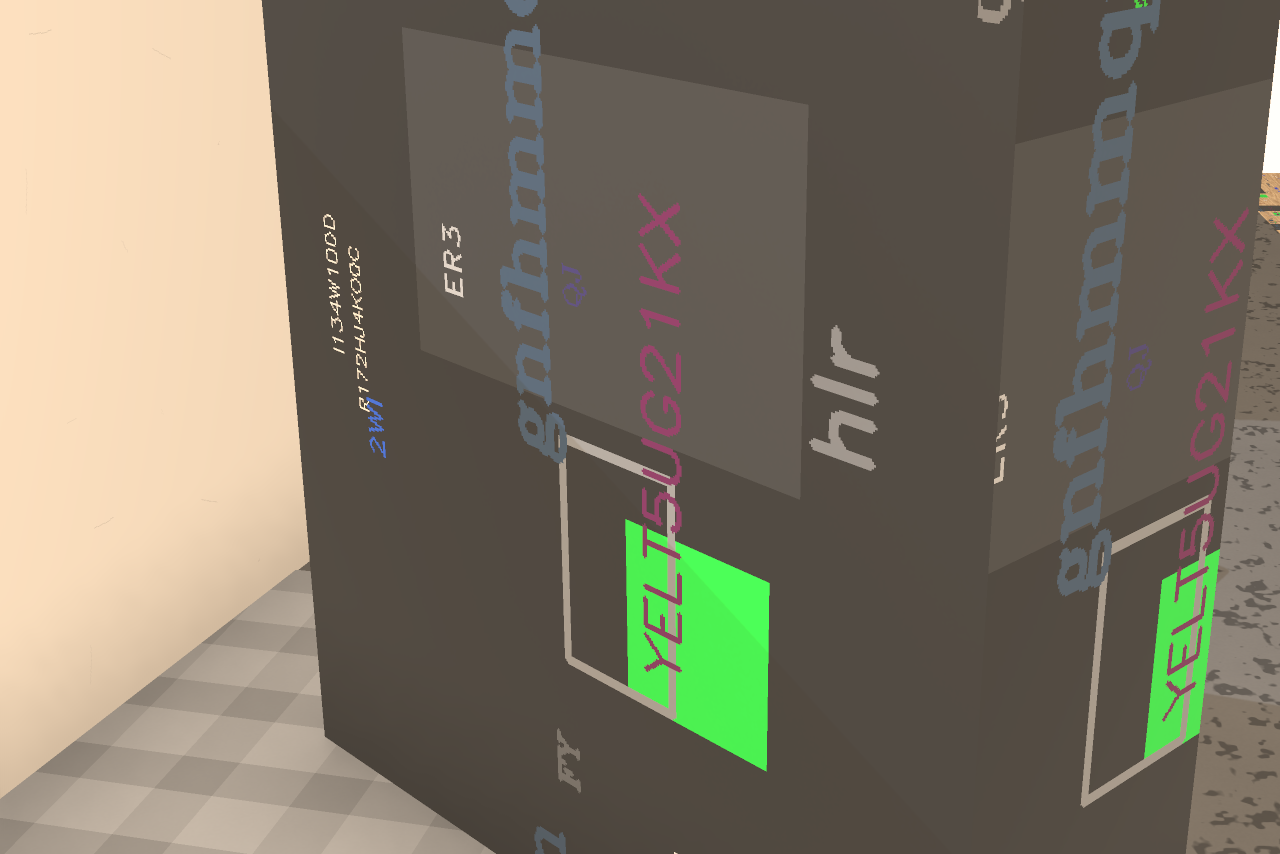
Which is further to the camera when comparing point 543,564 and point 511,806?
point 511,806

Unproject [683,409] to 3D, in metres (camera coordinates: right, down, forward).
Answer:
(0.007, -0.003, 0.287)

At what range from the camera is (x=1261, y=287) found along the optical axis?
71.4cm

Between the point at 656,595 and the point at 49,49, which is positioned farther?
the point at 49,49

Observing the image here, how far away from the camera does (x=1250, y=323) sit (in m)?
0.67

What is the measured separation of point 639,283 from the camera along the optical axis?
11.32 inches

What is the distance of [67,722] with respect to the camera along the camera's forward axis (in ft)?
1.33

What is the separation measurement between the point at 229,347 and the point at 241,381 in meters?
0.01

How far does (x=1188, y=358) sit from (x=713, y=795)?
0.346ft

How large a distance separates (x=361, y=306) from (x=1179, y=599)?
159mm

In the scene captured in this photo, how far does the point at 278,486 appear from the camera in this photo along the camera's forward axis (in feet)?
1.56

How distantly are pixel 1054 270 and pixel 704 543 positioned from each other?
3.07 inches

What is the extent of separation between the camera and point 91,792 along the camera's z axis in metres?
0.39

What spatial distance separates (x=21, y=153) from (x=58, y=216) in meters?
0.02

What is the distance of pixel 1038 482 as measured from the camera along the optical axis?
0.824 ft

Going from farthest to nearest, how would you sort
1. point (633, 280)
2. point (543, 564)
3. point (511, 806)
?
1. point (511, 806)
2. point (543, 564)
3. point (633, 280)

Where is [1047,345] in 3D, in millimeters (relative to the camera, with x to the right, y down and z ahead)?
(54, -11, 244)

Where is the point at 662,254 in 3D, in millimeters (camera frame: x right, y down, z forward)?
(3, -26, 282)

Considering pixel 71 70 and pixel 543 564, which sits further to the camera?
pixel 71 70

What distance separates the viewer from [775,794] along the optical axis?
29.5 centimetres

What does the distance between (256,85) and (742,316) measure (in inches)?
8.38

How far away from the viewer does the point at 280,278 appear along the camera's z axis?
464mm

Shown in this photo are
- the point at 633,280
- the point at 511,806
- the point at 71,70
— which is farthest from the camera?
the point at 71,70
